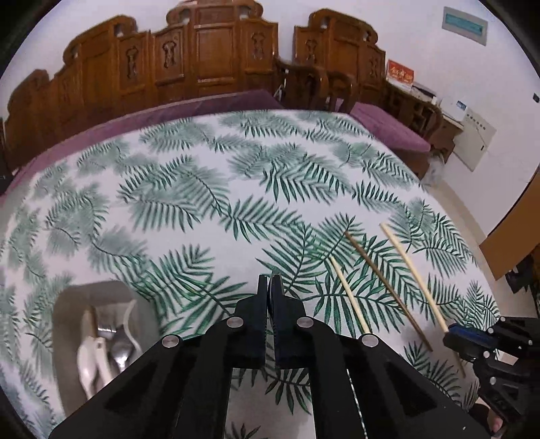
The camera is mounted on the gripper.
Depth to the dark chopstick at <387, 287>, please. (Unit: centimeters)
22.4
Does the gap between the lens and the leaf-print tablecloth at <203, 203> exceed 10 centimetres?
yes
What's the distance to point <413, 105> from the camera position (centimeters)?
88.5
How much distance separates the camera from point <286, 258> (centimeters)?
24.3
